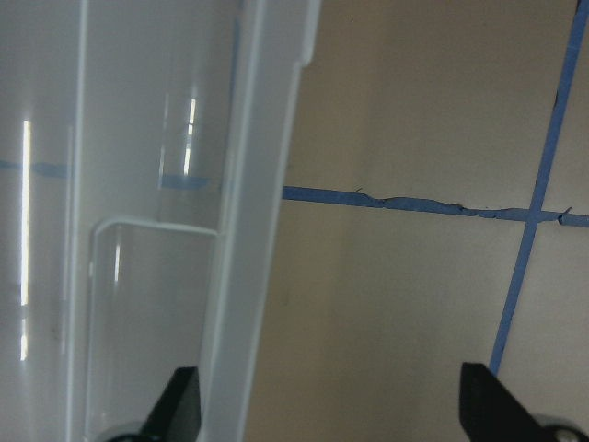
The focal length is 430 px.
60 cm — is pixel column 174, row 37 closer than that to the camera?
yes
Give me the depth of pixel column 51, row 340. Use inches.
13.2 in
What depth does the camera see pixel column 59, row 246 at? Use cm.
31.6 cm
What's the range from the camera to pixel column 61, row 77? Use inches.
11.3 in
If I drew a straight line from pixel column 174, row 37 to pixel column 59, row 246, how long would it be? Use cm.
17.4 cm
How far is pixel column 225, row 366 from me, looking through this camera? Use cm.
35.3 cm
